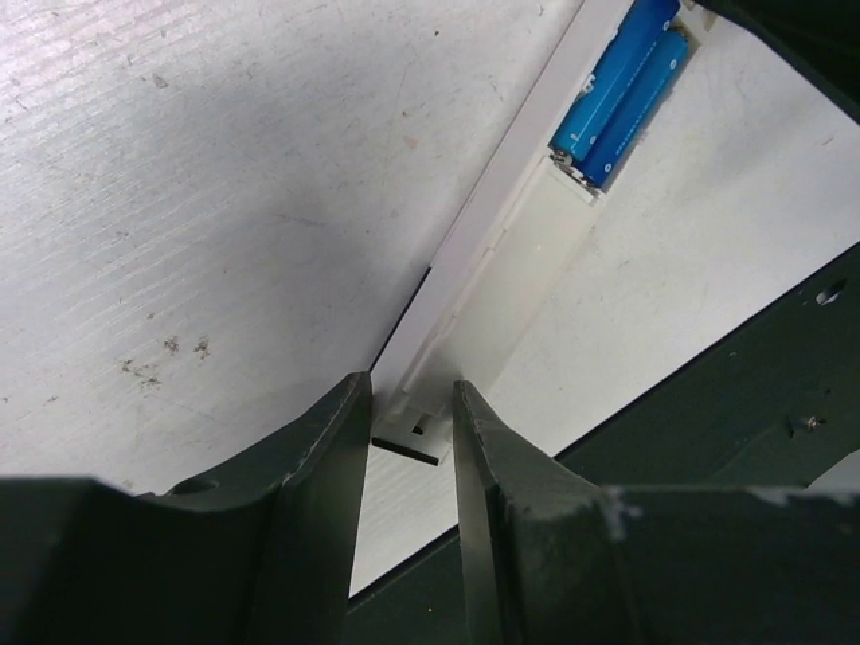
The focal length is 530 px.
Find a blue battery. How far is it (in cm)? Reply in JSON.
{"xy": [581, 137], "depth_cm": 13.7}
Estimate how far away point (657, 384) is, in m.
0.219
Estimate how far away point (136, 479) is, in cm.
14.9
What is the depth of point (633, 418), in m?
0.220
